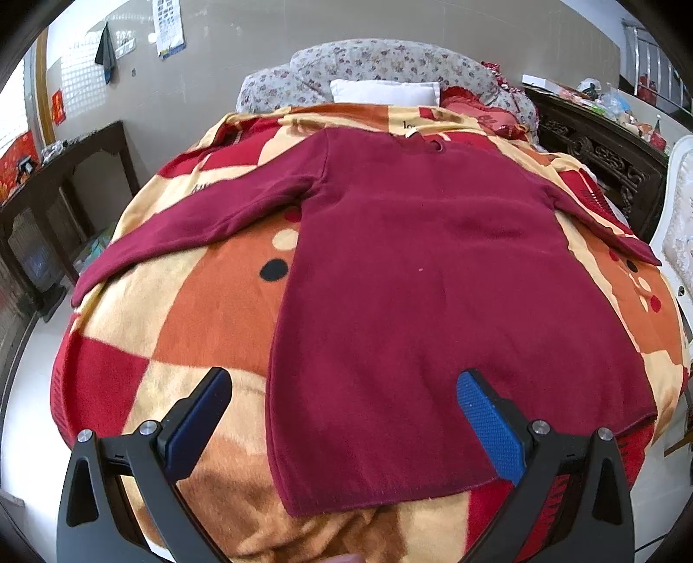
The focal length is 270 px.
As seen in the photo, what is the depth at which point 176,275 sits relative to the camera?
9.26 inches

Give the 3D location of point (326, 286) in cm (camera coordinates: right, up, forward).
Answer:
(-1.6, 0.5, 22.8)

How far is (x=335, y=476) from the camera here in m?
0.12

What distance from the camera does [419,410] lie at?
148 millimetres

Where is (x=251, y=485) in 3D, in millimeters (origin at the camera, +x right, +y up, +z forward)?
(-58, -119, 125)

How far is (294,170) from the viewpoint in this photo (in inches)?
13.54

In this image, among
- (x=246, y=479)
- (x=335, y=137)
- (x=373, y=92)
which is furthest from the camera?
(x=373, y=92)

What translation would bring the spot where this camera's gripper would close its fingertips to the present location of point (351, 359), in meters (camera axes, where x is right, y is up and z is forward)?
(0.005, -0.012, 0.049)

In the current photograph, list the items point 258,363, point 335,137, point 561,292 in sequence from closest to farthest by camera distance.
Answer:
point 258,363, point 561,292, point 335,137

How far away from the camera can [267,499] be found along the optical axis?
0.12 m

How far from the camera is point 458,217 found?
11.13 inches

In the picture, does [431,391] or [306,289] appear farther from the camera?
[306,289]

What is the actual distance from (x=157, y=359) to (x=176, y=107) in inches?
62.18

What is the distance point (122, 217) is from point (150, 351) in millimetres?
286

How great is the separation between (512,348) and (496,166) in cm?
31.1

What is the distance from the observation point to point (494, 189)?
0.31 meters

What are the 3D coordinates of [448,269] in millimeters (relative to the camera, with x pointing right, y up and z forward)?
(98, 22, 238)

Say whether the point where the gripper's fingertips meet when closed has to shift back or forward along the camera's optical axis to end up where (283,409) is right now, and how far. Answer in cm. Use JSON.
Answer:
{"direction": "forward", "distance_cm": 2.2}

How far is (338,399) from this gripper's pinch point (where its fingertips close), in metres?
0.04

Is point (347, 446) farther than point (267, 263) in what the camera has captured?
No

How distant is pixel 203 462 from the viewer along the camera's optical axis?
0.13 metres

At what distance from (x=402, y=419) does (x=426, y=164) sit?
344mm

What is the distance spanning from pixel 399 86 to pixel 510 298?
94.3 centimetres

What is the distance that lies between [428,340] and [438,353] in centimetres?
1.3

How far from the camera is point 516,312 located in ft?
0.65

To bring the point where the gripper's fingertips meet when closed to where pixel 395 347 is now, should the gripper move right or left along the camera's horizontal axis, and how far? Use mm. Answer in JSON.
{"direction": "right", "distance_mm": 36}
